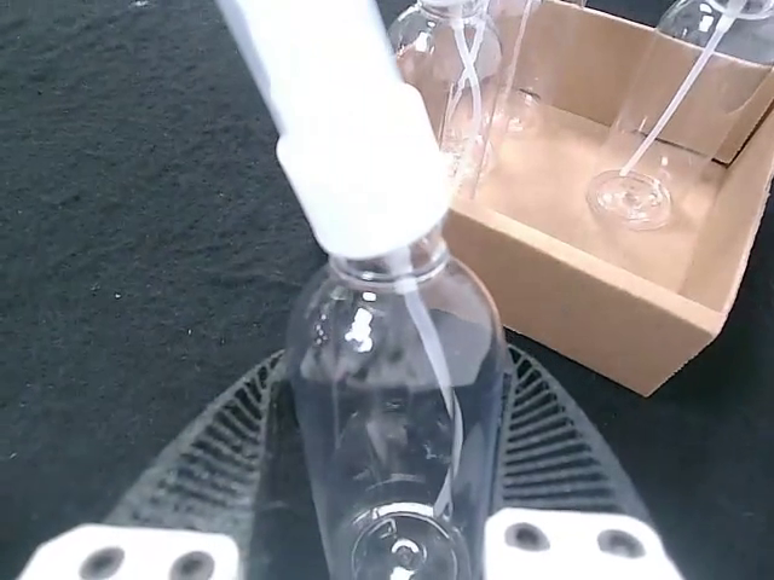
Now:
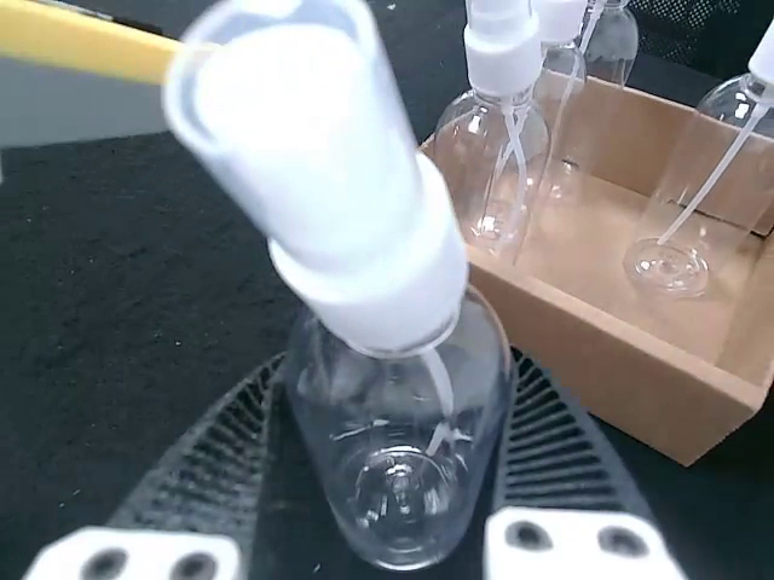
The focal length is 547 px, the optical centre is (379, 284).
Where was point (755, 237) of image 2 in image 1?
[717, 165]
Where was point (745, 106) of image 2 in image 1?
[710, 19]
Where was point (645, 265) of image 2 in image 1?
[607, 197]
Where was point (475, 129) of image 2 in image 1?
[423, 47]
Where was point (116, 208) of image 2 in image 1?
[46, 156]
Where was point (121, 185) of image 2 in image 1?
[51, 131]
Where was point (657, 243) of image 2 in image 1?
[619, 174]
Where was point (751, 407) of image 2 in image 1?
[711, 332]
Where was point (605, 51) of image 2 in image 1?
out of view
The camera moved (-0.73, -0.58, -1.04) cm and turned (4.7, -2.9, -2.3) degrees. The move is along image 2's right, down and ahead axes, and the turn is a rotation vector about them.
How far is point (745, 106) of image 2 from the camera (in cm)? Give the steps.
Same point in image 1: (710, 19)
Lens distortion: small
With the camera's turn undone = (710, 19) rotated by (-4.7, 2.9, 2.3) degrees = (746, 79)
Parallax in y = 79 − 106 = -27 px
Pixels from centre = 79 − 284 = -205 px
Depth = (focal length × move down − pixels from centre × move ahead) ÷ parallax = (547 × (-0.58) − (-205) × (-1.04)) ÷ (-27) = (-317.26 − 213.2) ÷ (-27) = -530.46 ÷ (-27) = 19.6 cm
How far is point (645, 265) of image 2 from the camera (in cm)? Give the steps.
Same point in image 1: (607, 197)
Lens distortion: small
With the camera's turn undone = (607, 197) rotated by (-4.7, 2.9, 2.3) degrees = (640, 251)
Parallax in y = 251 − 265 = -14 px
Pixels from centre = 251 − 284 = -33 px
Depth = (focal length × move down − pixels from centre × move ahead) ÷ parallax = (547 × (-0.58) − (-33) × (-1.04)) ÷ (-14) = (-317.26 − 34.32) ÷ (-14) = -351.58 ÷ (-14) = 25.1 cm
